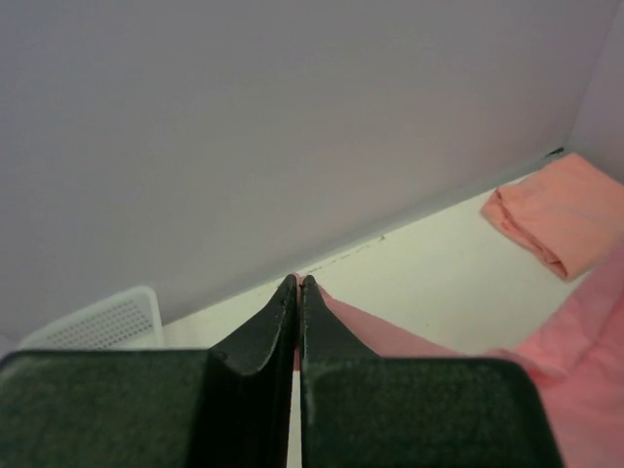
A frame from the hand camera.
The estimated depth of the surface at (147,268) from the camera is 66.7 centimeters.
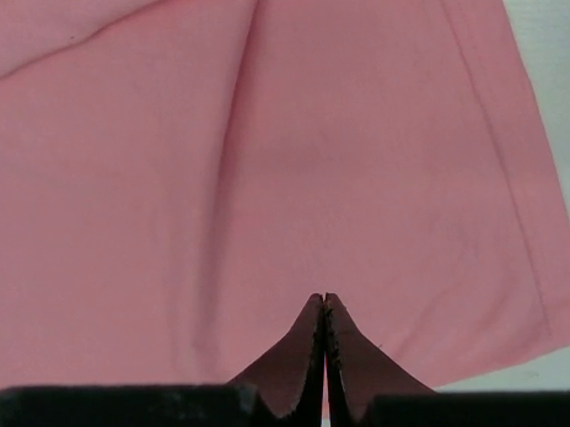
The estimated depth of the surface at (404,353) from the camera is 25.4 centimeters.
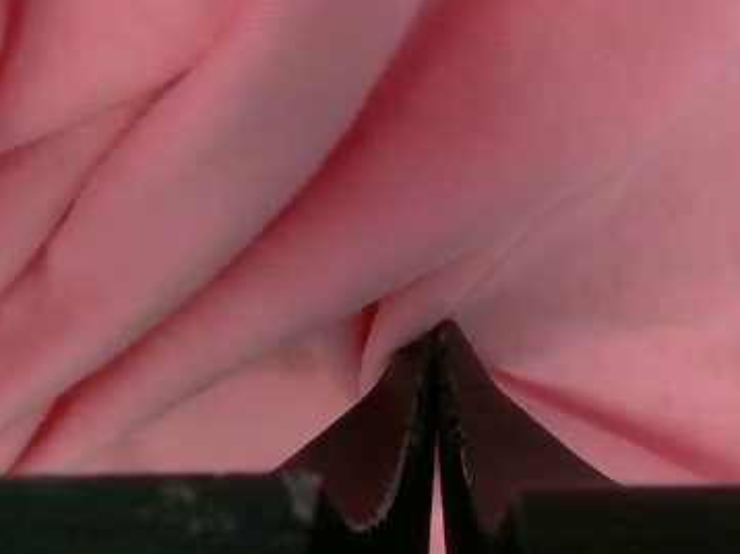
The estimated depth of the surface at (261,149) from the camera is 11.4 centimeters.
